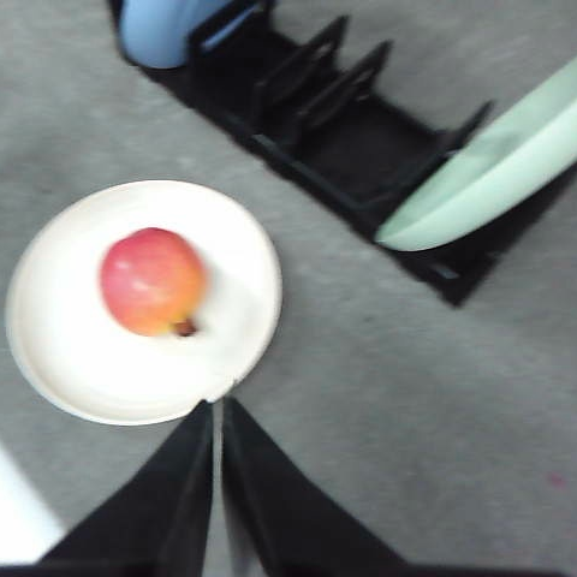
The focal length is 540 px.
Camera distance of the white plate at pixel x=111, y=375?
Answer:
The white plate at pixel x=111, y=375 sits 40.2 centimeters from the camera.
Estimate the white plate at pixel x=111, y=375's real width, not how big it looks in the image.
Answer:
The estimated width of the white plate at pixel x=111, y=375 is 20.5 centimeters.
